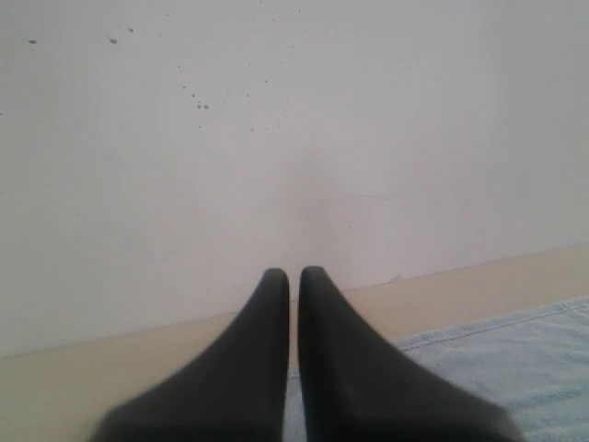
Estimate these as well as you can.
How far into the scene is pixel (308, 192), counting from the camera? [m] Just the number.
=> 0.690
Compute the depth of pixel (469, 345) in camera coordinates. [m] Just the number.
=> 0.556
Compute the depth of pixel (407, 221) in camera coordinates. [m] Just the number.
=> 0.736
How far does pixel (399, 68) lie from the point of view of this shot? [m] Just the number.
=> 0.680
